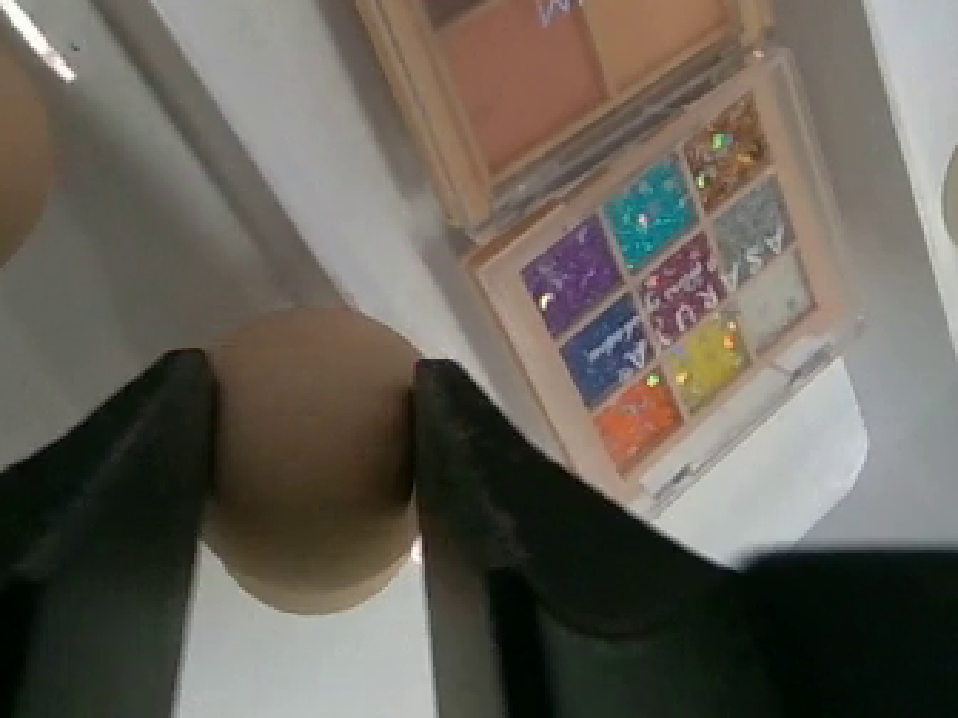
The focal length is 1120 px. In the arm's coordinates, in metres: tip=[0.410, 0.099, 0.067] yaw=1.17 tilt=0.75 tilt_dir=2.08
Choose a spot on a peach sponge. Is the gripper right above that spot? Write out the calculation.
Peach sponge: pixel (300, 457)
Going straight down, the gripper lands at: (312, 377)
Gap right in the image ~ -0.010 m
Gap up in the image ~ -0.003 m
Image right, in the arm's axes = (cos(yaw), sin(yaw)) = (cos(1.17), sin(1.17)) = (0.390, 0.921)
Image up, in the arm's axes = (-sin(yaw), cos(yaw)) = (-0.921, 0.390)
Move = gap right * image right + gap up * image up = -0.010 * (0.390, 0.921) + (-0.003) * (-0.921, 0.390) = (-0.001, -0.010) m
Target = tip + move = (0.410, 0.099) + (-0.001, -0.010) = (0.409, 0.089) m
Distance to move = sqrt((-0.001)**2 + (-0.010)**2) = 0.010 m
Lined up (within 0.02 m)? 0.010 < 0.02, so yes
